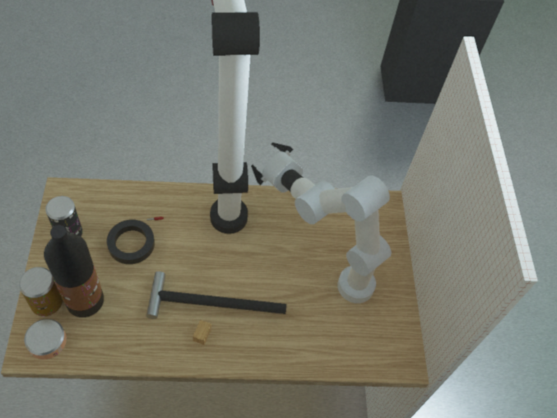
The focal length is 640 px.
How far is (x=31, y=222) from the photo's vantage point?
7.663 ft

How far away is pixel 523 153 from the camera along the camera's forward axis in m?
2.706

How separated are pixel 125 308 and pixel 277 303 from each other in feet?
1.163

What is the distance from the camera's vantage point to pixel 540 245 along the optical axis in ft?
8.079

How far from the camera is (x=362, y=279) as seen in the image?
1.475m

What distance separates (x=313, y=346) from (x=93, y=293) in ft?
1.672

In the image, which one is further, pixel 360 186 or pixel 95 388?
pixel 95 388

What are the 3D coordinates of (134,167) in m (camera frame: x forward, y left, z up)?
(2.507, 0.567, 0.164)

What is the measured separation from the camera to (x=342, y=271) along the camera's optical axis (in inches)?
61.10

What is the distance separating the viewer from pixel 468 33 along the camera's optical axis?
248.1cm

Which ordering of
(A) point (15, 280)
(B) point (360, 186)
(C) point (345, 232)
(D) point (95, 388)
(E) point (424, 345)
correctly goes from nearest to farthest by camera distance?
(B) point (360, 186) < (E) point (424, 345) < (C) point (345, 232) < (D) point (95, 388) < (A) point (15, 280)

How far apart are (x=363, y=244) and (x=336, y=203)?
0.115 m

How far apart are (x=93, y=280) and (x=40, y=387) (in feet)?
2.747

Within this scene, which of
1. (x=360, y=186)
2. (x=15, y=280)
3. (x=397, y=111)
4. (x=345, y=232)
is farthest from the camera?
(x=397, y=111)

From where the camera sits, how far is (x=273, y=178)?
146.3cm

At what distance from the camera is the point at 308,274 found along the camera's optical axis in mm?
1575

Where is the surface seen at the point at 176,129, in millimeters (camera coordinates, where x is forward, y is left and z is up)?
(2628, 421, 328)

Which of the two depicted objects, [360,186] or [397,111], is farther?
[397,111]

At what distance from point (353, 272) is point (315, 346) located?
0.190 m

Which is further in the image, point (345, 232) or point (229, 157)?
point (345, 232)

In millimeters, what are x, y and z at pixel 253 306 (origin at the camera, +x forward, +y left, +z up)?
(1491, 57, -226)

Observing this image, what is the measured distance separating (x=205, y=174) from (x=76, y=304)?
3.855 ft

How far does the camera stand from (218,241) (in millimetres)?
1604
